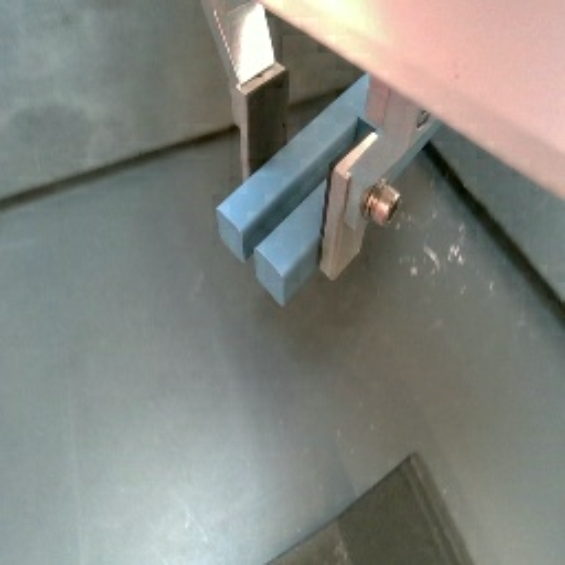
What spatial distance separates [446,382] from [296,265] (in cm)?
9.7

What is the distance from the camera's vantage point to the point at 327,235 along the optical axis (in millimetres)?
130

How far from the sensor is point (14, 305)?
0.640 feet

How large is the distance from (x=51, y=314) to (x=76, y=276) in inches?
0.82

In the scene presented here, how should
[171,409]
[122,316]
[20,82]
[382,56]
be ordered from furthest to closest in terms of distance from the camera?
[20,82] > [122,316] > [171,409] > [382,56]

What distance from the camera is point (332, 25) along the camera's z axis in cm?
7.7

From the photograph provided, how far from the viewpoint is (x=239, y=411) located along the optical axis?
16.7cm

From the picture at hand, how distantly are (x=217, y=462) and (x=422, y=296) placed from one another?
5.11 inches

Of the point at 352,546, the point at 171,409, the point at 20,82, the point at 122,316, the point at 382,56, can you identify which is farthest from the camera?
the point at 20,82

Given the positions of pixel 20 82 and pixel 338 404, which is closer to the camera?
pixel 338 404

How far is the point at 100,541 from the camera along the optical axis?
0.143m

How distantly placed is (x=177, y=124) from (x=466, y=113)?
22.1 cm

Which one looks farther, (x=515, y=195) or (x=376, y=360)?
(x=515, y=195)

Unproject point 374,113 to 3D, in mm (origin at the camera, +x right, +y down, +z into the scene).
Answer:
(31, -41, 109)

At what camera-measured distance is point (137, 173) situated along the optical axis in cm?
24.4

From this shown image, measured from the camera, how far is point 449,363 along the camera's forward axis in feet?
0.585

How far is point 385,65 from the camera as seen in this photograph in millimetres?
70

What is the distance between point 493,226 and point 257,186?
0.522ft

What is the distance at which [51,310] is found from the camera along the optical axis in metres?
0.194

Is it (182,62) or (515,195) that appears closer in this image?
(515,195)

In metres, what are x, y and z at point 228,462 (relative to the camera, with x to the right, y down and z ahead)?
(-0.022, 0.061, 0.157)

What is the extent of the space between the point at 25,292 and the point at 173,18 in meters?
0.162

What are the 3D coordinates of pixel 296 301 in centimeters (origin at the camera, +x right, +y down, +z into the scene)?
(1.2, 0.7, 19.6)
